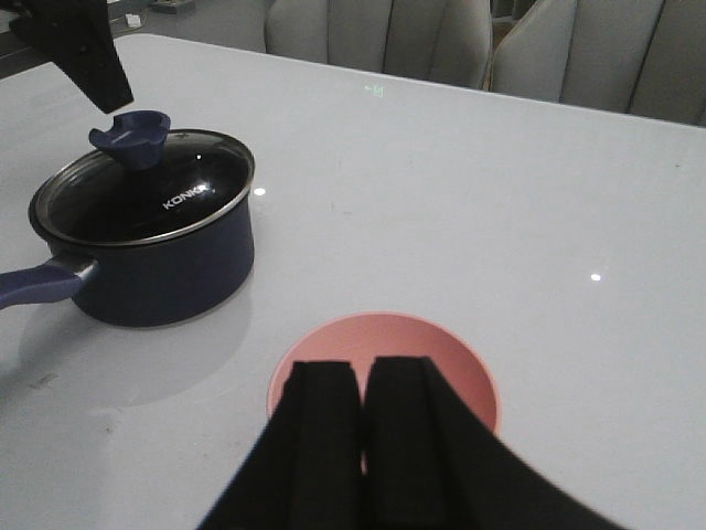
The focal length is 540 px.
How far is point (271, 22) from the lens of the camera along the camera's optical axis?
3.767 ft

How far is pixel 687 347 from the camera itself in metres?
0.42

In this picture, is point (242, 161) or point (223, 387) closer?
point (223, 387)

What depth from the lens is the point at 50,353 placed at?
418mm

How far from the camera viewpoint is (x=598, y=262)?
1.669ft

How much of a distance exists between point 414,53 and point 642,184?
2.146ft

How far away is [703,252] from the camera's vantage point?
1.704ft

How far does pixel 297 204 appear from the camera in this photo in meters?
0.59

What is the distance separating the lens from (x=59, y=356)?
16.36 inches

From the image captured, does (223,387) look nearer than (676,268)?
Yes

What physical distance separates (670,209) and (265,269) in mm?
428

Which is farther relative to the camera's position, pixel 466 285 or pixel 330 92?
pixel 330 92

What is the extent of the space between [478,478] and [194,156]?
1.438ft

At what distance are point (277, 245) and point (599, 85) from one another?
0.78 meters

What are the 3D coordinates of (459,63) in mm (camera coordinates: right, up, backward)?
(208, 358, -1037)

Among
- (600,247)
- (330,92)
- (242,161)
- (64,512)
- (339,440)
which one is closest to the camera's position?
(339,440)

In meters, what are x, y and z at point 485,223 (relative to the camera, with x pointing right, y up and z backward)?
(0.140, 0.029, -0.560)

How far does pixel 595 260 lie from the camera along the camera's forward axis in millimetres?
510

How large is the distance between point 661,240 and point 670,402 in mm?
210

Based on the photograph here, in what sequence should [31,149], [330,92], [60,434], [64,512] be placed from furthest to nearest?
[330,92] → [31,149] → [60,434] → [64,512]

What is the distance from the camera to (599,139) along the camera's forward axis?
71.3cm

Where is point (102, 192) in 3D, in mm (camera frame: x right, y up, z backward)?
(-196, 47, -433)

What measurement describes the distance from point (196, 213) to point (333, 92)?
50.6 cm
